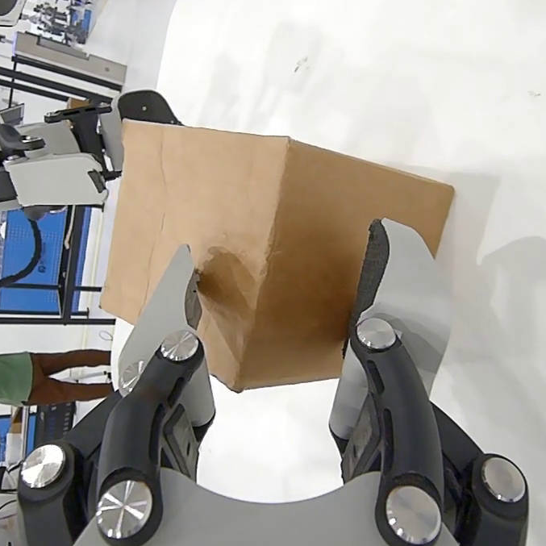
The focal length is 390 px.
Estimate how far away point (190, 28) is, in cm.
48.3
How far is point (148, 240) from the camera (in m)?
0.146
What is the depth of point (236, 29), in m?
0.359
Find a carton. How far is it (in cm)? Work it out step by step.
Position in the image: (277, 220)
Opposite edges: (225, 383), (295, 140)
Size in pixels = √((295 - 225)² + (383 - 140)²) = 253 px
Actual size ≈ 7.5 cm
Distance from the camera = focal length × actual size / size in pixels = 390 × 7.5 / 253 = 11.6 cm
